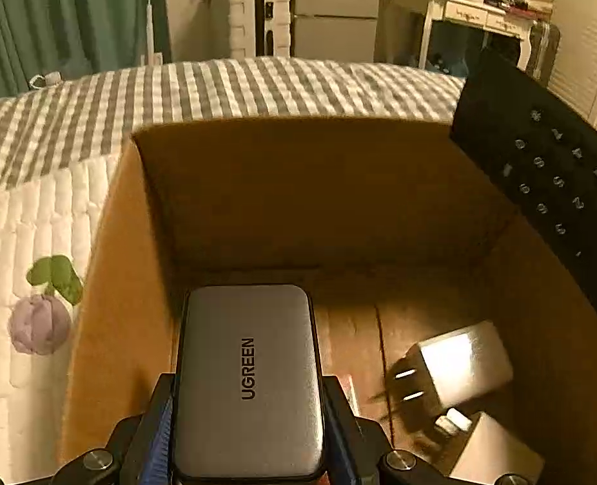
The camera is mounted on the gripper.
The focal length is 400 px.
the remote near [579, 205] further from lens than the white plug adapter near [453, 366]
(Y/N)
N.
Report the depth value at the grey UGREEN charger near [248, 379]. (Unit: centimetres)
10.4
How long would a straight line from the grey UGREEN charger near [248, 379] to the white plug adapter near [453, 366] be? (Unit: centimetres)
12.9
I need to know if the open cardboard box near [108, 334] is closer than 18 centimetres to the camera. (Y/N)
Y.
